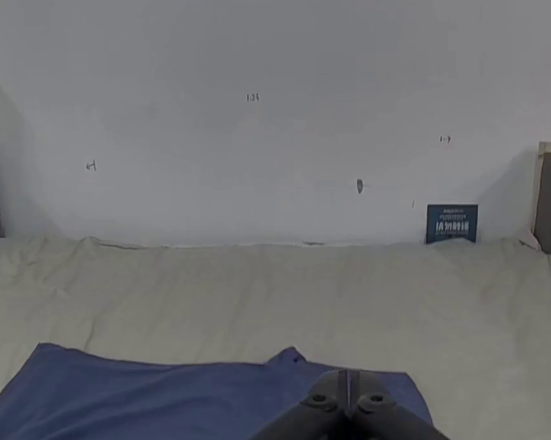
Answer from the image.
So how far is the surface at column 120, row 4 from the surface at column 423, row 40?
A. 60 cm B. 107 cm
B
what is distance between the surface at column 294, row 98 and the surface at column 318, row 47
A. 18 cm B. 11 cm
A
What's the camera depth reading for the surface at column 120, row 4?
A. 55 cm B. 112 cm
B
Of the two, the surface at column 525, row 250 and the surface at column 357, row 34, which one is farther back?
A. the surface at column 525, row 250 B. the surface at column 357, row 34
B
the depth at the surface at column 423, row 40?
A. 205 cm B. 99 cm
B
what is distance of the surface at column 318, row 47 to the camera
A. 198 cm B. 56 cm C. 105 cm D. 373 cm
C
